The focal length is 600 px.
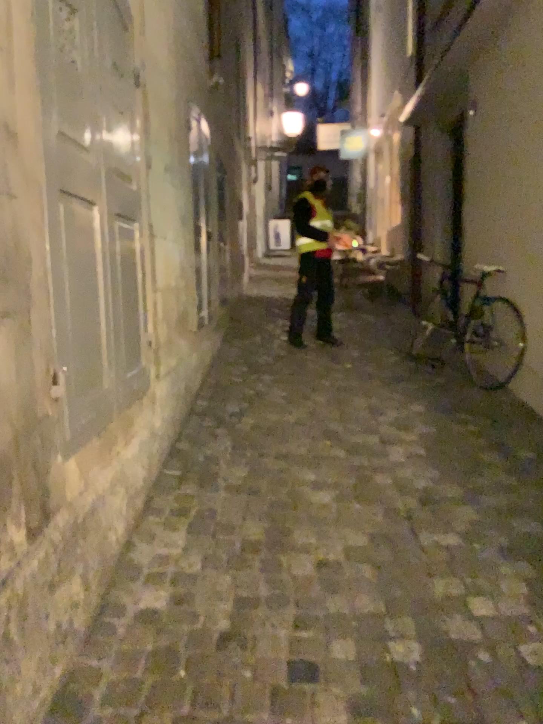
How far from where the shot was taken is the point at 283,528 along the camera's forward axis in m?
2.44

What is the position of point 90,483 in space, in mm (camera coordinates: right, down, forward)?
(-590, 425, 1956)

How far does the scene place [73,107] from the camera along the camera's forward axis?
181cm

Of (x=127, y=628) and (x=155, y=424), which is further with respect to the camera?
(x=155, y=424)

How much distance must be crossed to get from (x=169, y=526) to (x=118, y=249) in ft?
3.73

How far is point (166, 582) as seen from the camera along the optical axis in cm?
206

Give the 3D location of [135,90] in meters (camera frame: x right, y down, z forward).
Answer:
(-0.59, -1.16, 2.62)

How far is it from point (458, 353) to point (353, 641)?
3.53 metres

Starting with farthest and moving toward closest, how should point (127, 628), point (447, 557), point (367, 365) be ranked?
point (367, 365), point (447, 557), point (127, 628)

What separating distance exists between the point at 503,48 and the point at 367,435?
2.79 metres

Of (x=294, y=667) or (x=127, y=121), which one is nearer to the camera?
(x=294, y=667)

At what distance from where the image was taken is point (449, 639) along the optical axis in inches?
71.7

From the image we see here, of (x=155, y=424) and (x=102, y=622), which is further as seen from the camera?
(x=155, y=424)

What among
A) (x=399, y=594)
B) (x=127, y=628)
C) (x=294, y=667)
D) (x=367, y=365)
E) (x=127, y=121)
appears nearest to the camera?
(x=294, y=667)

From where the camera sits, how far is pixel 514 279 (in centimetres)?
412

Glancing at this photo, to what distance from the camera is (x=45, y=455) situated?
158cm

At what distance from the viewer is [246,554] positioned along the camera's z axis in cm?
224

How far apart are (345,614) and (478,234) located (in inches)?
137

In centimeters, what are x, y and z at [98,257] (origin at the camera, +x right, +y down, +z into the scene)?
(-60, -34, 210)

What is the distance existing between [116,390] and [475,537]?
1.54 metres

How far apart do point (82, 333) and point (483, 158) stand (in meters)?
3.64

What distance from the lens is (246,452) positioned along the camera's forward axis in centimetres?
323

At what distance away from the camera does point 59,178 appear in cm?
170
